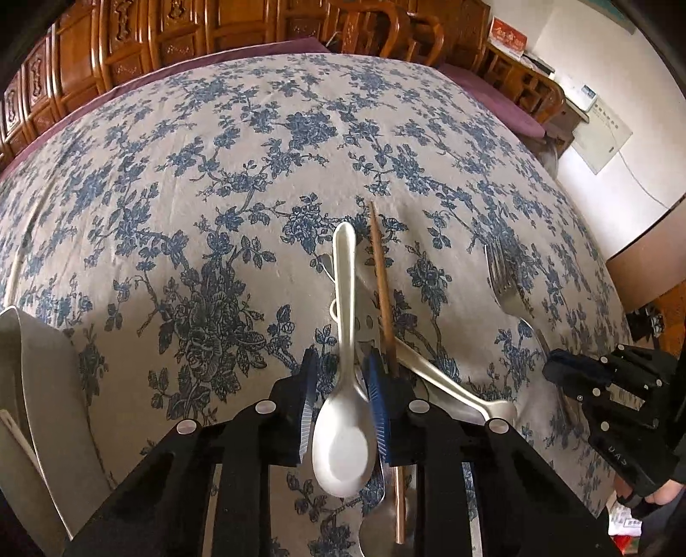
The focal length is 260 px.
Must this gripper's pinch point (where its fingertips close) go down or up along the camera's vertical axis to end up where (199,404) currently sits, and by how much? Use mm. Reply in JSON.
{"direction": "down", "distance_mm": 24}

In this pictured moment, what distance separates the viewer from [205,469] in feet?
0.18

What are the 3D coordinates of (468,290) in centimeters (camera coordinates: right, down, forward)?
(8.7, -0.1, 16.7)

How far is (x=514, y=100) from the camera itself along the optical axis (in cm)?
75.5

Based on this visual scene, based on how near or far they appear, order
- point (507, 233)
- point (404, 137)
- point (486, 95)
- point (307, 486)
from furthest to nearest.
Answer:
point (486, 95) → point (404, 137) → point (507, 233) → point (307, 486)

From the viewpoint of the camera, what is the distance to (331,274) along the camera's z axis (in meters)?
0.15

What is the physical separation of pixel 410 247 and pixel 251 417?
0.14 m

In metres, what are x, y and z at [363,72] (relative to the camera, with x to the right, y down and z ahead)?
(0.032, -0.340, 0.304)

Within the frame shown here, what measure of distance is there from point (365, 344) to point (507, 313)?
0.11m

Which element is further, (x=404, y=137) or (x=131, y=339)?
(x=404, y=137)

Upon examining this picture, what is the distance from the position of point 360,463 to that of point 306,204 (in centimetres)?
15.8

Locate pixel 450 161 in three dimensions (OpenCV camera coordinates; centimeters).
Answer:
(11.0, -13.1, 22.8)

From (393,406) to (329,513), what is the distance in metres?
0.08

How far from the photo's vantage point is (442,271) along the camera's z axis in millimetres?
170

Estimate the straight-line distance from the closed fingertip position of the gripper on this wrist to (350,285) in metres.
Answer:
0.04

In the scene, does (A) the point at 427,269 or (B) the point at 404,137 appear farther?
(B) the point at 404,137

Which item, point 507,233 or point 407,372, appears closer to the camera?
point 407,372

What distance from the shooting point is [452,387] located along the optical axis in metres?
0.13

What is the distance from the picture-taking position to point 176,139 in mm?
187

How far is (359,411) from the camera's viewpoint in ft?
0.35

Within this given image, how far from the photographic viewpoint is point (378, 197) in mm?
187

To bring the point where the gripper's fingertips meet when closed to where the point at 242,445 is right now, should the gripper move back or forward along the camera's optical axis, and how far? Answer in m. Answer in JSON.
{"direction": "back", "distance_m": 0.070}

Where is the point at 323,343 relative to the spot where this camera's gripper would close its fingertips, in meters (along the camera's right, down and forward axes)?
(-0.010, -0.007, 0.007)

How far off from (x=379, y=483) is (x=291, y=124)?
288mm

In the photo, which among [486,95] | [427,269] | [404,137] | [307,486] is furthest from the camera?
[486,95]

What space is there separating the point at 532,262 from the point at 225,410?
0.26m

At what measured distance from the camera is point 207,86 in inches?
9.42
